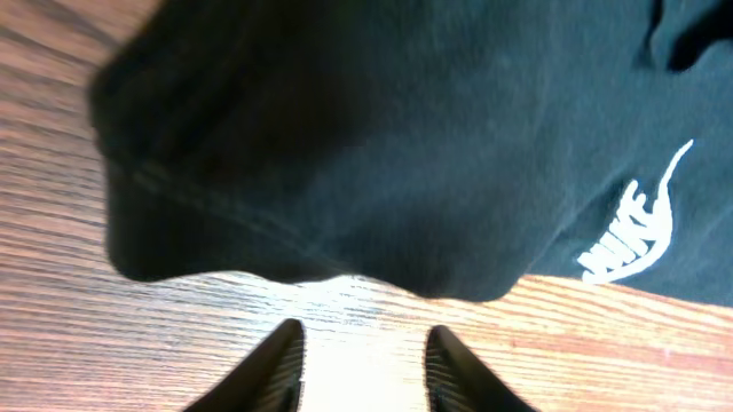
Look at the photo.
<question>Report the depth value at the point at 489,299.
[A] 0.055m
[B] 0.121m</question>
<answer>B</answer>
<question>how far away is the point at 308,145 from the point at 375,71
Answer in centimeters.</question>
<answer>2.2cm</answer>
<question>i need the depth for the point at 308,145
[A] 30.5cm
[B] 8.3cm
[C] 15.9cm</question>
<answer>B</answer>
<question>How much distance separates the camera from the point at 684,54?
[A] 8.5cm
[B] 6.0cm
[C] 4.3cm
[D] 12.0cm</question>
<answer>A</answer>
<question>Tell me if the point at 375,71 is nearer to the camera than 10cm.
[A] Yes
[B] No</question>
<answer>A</answer>
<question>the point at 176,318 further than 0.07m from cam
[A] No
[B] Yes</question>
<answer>B</answer>
